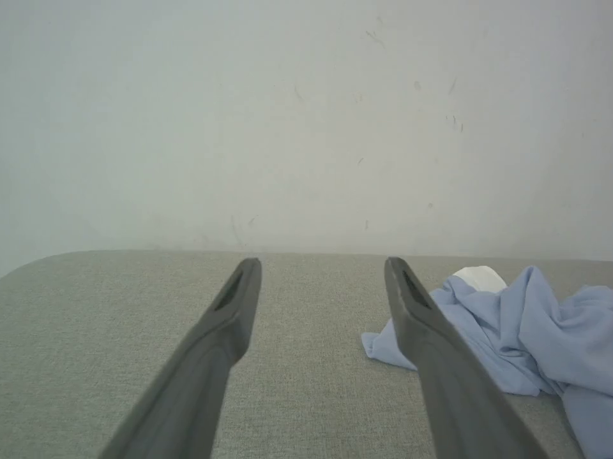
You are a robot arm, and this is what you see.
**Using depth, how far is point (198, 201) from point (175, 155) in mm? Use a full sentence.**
As the crow flies, point (198, 201) to point (175, 155) is 91 mm.

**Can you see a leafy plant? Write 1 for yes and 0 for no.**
0

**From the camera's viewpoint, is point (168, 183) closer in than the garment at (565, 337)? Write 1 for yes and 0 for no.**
0

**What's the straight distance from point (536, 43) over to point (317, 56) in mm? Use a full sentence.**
The actual distance between point (536, 43) and point (317, 56) is close to 379 mm.

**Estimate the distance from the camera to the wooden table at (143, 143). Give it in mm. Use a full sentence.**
The camera can't see the wooden table from here.

